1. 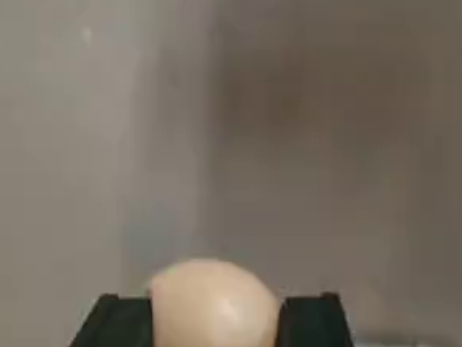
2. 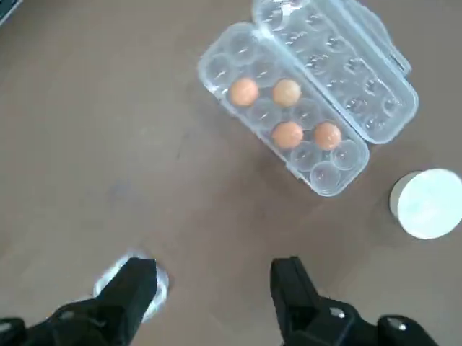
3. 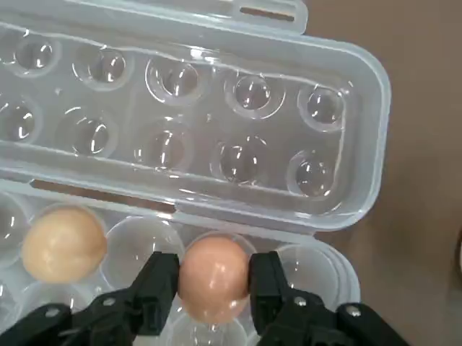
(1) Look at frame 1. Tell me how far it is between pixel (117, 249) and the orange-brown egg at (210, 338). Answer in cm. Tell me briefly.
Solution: I'd say 21.2 centimetres.
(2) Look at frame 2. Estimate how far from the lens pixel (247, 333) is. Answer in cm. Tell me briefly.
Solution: Close to 53.1 centimetres.
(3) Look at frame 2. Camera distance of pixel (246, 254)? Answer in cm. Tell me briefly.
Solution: It's roughly 50.1 centimetres from the lens.
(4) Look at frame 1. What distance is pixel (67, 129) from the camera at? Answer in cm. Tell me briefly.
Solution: The camera is 31.8 centimetres from pixel (67, 129).
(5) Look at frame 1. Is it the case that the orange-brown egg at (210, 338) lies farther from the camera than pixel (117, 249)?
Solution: Nope
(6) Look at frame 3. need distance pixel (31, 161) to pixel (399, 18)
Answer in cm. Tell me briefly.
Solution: Approximately 24.9 centimetres.
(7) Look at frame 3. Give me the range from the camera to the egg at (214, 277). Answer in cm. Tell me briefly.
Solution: Looks like 12.3 centimetres.
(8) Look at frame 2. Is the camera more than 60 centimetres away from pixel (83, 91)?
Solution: Nope
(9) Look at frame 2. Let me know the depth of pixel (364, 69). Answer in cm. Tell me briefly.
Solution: Approximately 44.5 centimetres.
